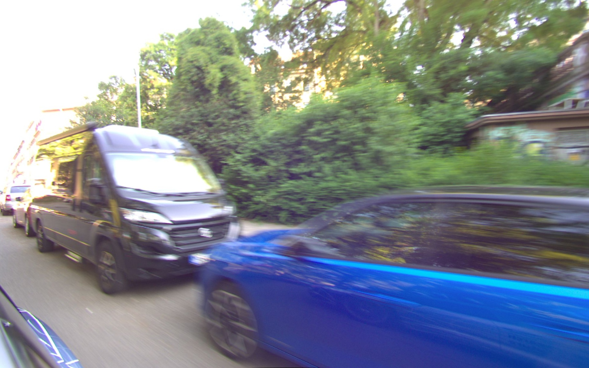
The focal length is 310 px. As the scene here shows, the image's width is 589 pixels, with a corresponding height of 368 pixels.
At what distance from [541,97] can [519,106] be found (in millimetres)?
1789

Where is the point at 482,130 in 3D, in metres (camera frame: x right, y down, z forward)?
(6.76, -1.79, 10.75)

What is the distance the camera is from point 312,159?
30.7 ft

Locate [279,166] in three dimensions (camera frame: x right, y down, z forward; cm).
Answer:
(-34, -51, 952)

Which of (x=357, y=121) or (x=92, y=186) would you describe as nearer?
(x=92, y=186)

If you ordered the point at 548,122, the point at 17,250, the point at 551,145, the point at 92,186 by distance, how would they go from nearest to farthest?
the point at 92,186 → the point at 17,250 → the point at 551,145 → the point at 548,122

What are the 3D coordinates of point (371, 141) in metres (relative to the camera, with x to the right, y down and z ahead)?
(2.38, -1.17, 8.91)

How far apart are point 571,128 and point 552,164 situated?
9.17 ft

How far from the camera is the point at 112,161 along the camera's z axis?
4.74 m

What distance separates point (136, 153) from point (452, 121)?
1173 centimetres

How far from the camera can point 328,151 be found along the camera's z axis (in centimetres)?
921

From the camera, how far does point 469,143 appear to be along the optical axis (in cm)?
1224

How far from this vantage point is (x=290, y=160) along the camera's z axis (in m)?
10.6

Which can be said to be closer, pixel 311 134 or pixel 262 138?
pixel 311 134

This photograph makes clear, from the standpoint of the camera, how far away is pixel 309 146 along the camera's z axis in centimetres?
933

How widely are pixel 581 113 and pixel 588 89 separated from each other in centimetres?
351

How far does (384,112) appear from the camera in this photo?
8954 mm

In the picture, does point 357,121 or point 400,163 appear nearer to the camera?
point 400,163

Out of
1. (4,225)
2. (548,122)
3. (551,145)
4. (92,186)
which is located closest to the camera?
(92,186)

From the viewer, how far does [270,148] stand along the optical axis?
34.4 feet

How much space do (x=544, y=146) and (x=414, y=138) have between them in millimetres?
4575

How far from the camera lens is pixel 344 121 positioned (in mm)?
10309

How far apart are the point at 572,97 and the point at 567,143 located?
3341mm
